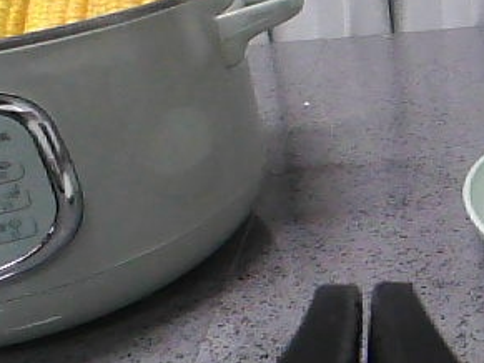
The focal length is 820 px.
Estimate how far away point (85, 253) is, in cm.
32.5
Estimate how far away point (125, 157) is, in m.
0.329
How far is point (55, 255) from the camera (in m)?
0.318
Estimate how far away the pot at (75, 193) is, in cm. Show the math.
Actual size ≈ 11.9 cm
Edges: (26, 36), (112, 311)
Apparent size = sqrt((112 - 26)^2 + (311 - 36)^2) = 288 px
Depth = focal length * actual size / apparent size = 820 * 11.9 / 288 = 33.9 cm
